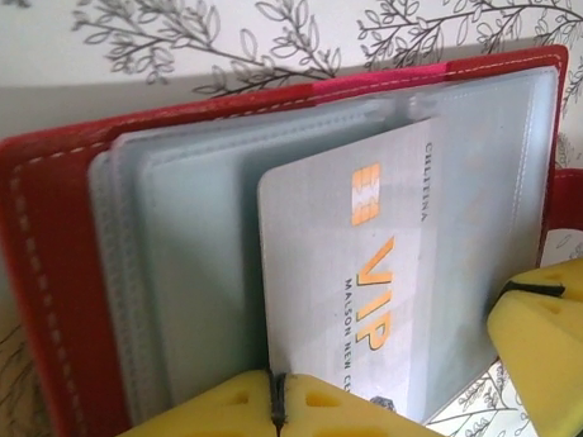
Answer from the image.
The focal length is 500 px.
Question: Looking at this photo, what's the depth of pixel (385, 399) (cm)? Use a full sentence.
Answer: From the viewpoint of this photo, pixel (385, 399) is 12 cm away.

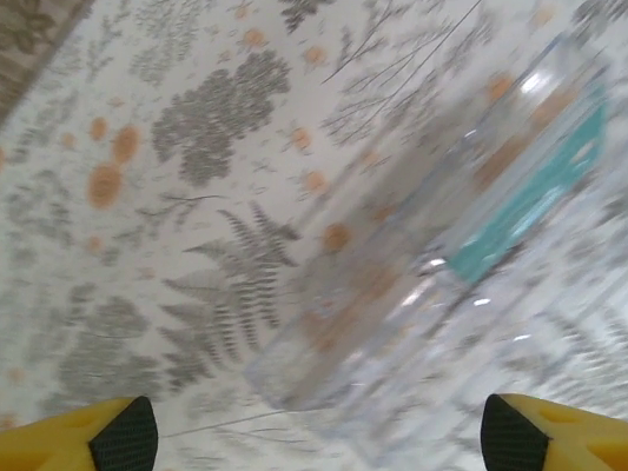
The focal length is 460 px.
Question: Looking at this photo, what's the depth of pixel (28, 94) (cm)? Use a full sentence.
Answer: From the viewpoint of this photo, pixel (28, 94) is 46 cm away.

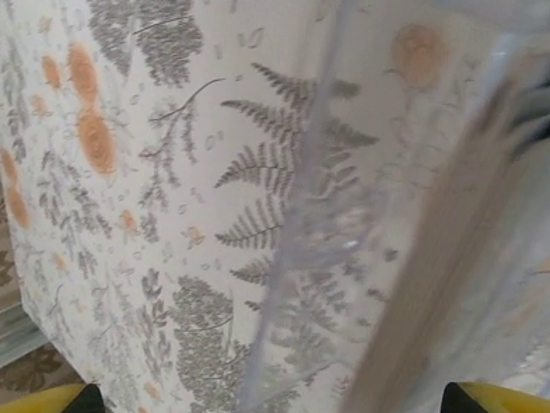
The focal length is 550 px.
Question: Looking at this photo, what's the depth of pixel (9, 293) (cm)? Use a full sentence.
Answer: From the viewpoint of this photo, pixel (9, 293) is 60 cm away.

